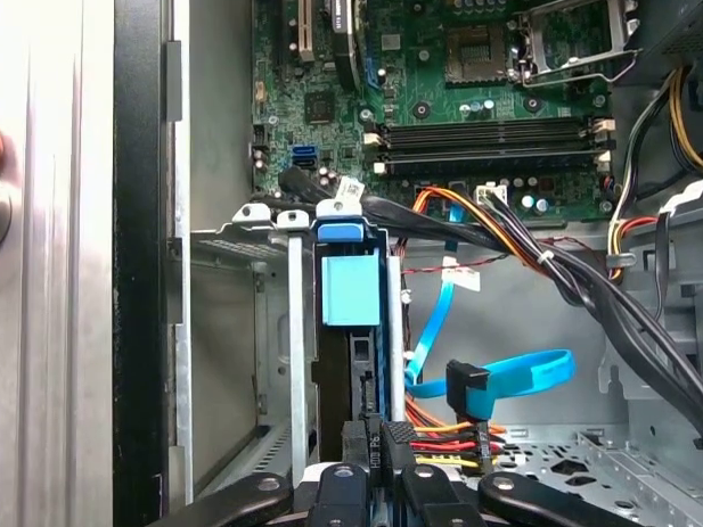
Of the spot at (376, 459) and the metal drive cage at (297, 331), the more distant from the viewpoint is the metal drive cage at (297, 331).
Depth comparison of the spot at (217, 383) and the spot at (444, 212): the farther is the spot at (444, 212).
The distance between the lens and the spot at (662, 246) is 9.2 in.
